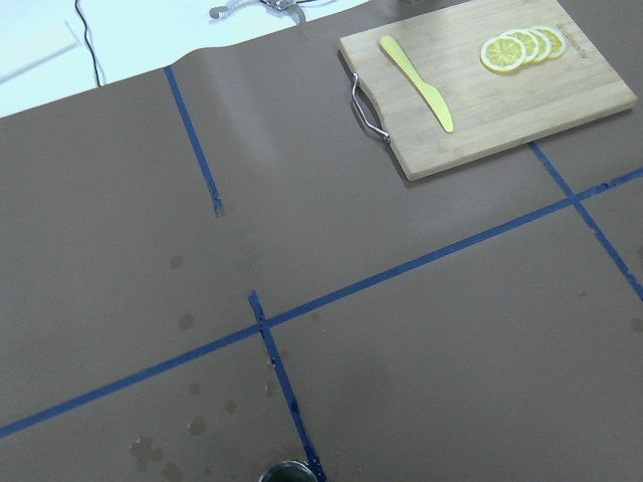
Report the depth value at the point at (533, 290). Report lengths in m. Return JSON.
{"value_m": 0.52}
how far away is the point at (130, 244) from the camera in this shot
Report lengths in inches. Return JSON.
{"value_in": 22}
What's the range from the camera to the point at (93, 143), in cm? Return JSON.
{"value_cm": 61}
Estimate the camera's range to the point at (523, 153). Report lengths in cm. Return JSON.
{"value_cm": 59}
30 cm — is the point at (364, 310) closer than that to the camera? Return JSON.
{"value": false}
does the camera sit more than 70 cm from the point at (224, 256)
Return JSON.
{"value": false}
